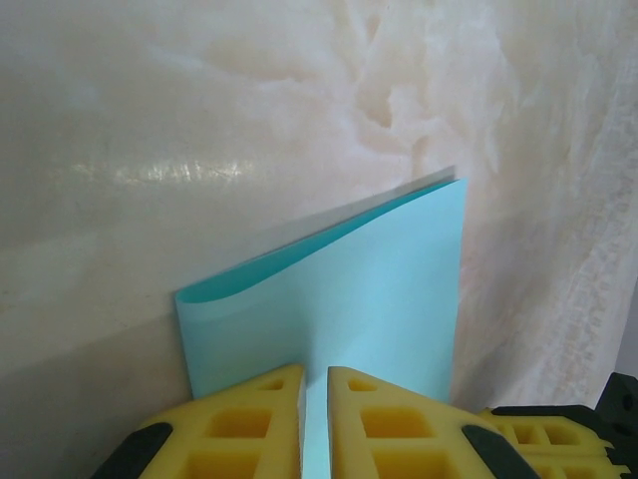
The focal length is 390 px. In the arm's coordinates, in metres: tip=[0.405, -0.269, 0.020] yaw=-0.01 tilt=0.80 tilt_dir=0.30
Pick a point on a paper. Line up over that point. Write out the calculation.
Paper: at (360, 296)
Going straight down, the gripper lands at: (305, 379)
Gap right in the image ≈ 0.019 m
Gap up in the image ≈ 0.016 m
Image right, in the arm's axes = (cos(yaw), sin(yaw)) = (cos(-0.01), sin(-0.01)) = (1.000, -0.010)
Image up, in the arm's axes = (-sin(yaw), cos(yaw)) = (0.010, 1.000)
Move = gap right × image right + gap up × image up = 0.019 × (1.000, -0.010) + 0.016 × (0.010, 1.000) = (0.019, 0.016) m
New position = tip + move = (0.405, -0.269) + (0.019, 0.016) = (0.424, -0.253) m
Distance to move = √(0.019² + 0.016²) = 0.025 m
Already lined up (within 0.02 m)? 0.025 ≥ 0.02, so no
